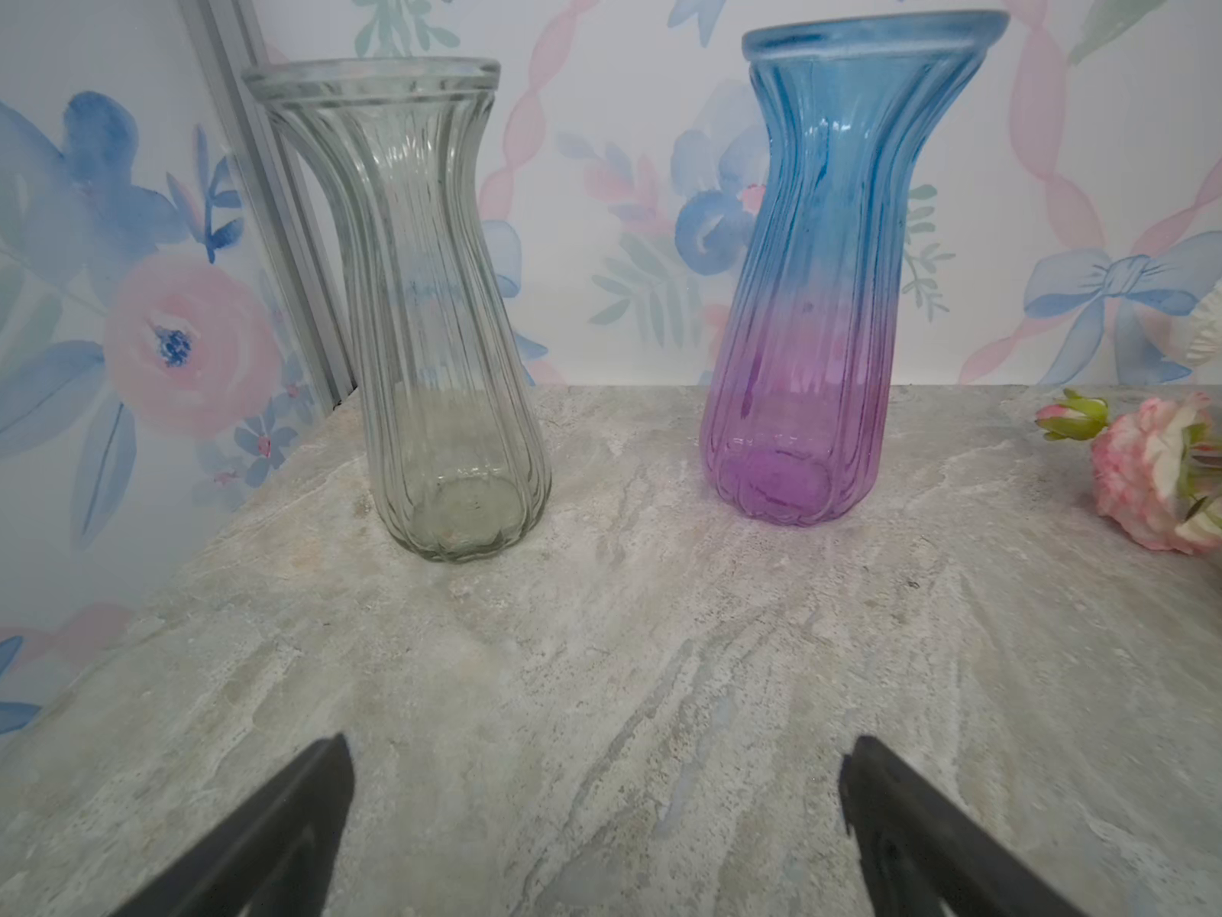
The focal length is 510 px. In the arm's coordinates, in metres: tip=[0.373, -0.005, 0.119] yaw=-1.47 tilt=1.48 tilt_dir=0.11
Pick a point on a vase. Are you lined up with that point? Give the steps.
Vase: pixel (386, 122)
Where the gripper would land if it went straight down: below the picture
Gap right in the picture ~ -0.069 m
Gap up in the picture ~ 0.171 m
Picture right, in the arm's axes = (cos(yaw), sin(yaw)) = (cos(-1.47), sin(-1.47)) = (0.101, -0.995)
Picture up, in the arm's axes = (-sin(yaw), cos(yaw)) = (0.995, 0.101)
Move = gap right * picture right + gap up * picture up = -0.069 * (0.101, -0.995) + 0.171 * (0.995, 0.101) = (0.163, 0.086) m
Goal = tip + move = (0.373, -0.005) + (0.163, 0.086) = (0.536, 0.081) m
Distance to move = sqrt(0.163**2 + 0.086**2) = 0.184 m
Lined up (within 0.02 m)? 0.184 >= 0.02, so no
